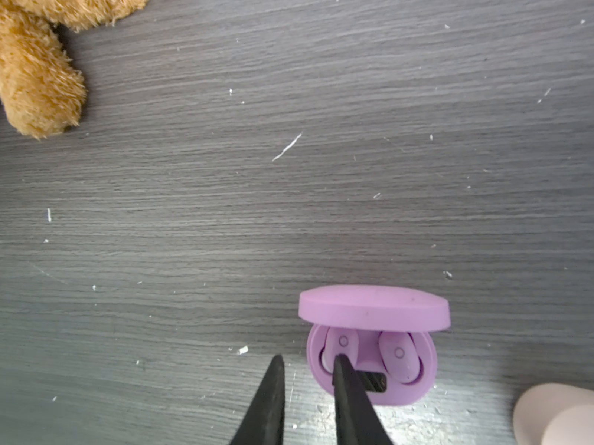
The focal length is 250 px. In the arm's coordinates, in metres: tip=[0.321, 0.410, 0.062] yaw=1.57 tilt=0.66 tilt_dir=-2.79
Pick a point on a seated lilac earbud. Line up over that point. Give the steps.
Seated lilac earbud: at (399, 356)
Where the gripper would land: (323, 344)
Gap right in the image ~ 0.035 m
Gap up in the image ~ -0.001 m
Image right, in the arm's axes = (cos(yaw), sin(yaw)) = (cos(1.57), sin(1.57)) = (0.001, 1.000)
Image up, in the arm's axes = (-sin(yaw), cos(yaw)) = (-1.000, 0.001)
Move = gap right * image right + gap up * image up = 0.035 * (0.001, 1.000) + (-0.001) * (-1.000, 0.001) = (0.001, 0.035) m
Target = tip + move = (0.321, 0.410) + (0.001, 0.035) = (0.322, 0.445) m
Distance to move = sqrt(0.001**2 + 0.035**2) = 0.035 m
Lined up to begin with (within 0.02 m)? 0.035 >= 0.02, so no
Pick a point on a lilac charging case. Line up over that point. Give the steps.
Lilac charging case: at (372, 309)
Where the gripper would land: (323, 344)
Gap right in the image ~ 0.024 m
Gap up in the image ~ 0.022 m
Image right, in the arm's axes = (cos(yaw), sin(yaw)) = (cos(1.57), sin(1.57)) = (0.001, 1.000)
Image up, in the arm's axes = (-sin(yaw), cos(yaw)) = (-1.000, 0.001)
Move = gap right * image right + gap up * image up = 0.024 * (0.001, 1.000) + 0.022 * (-1.000, 0.001) = (-0.022, 0.024) m
Target = tip + move = (0.321, 0.410) + (-0.022, 0.024) = (0.299, 0.434) m
Distance to move = sqrt((-0.022)**2 + 0.024**2) = 0.033 m
Lined up to begin with (within 0.02 m)? 0.033 >= 0.02, so no
